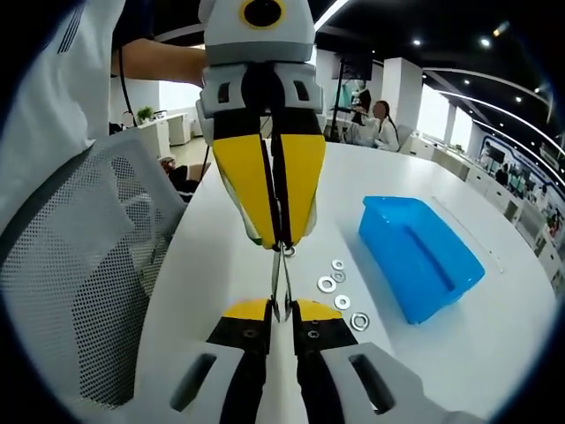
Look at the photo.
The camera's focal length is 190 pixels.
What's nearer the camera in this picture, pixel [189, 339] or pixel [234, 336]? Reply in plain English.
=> Pixel [234, 336].
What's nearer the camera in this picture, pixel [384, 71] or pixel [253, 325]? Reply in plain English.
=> Pixel [253, 325].
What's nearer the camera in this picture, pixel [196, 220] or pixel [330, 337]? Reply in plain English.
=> Pixel [330, 337].
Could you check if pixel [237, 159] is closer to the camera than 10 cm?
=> yes
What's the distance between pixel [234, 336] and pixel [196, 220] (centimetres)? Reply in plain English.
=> 21.7 cm or so.
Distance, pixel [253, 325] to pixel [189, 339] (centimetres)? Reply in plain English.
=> Roughly 9.3 cm in a straight line.
